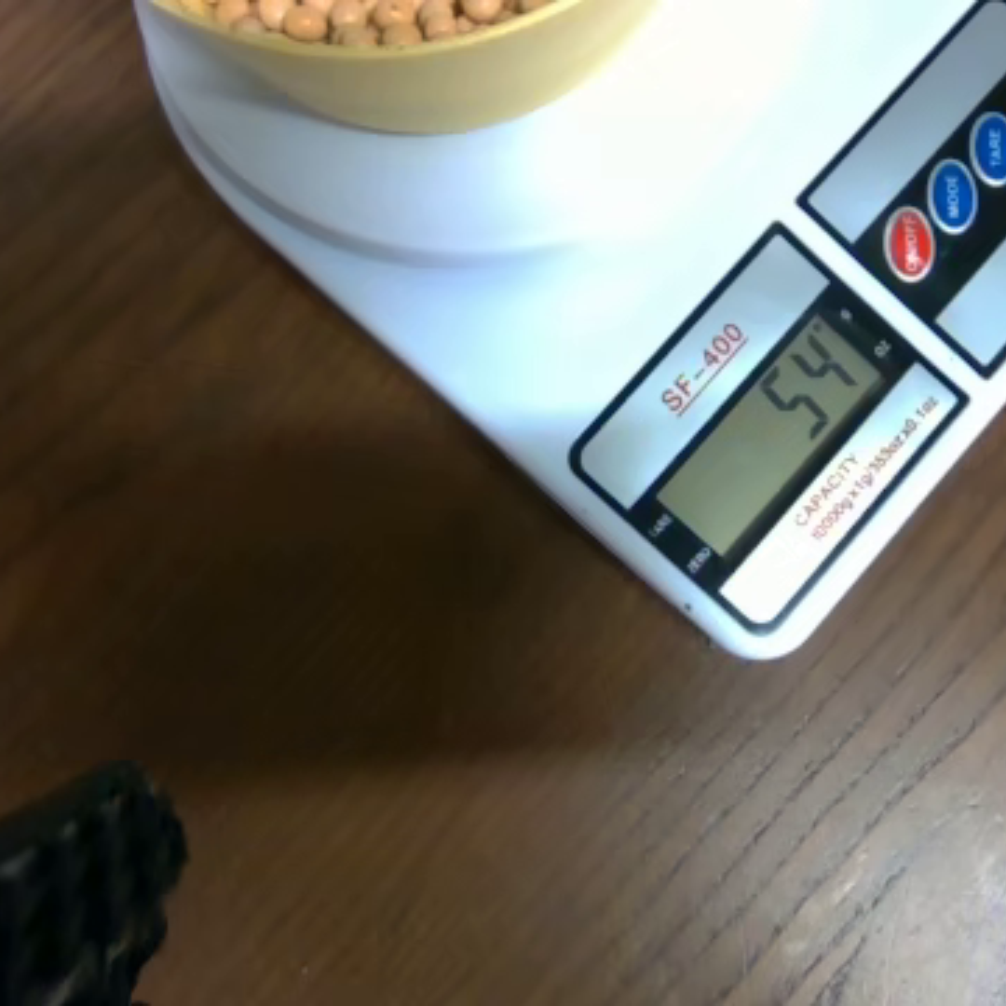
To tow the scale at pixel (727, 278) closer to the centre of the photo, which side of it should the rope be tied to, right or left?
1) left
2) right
1
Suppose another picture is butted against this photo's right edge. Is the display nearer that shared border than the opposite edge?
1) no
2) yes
2
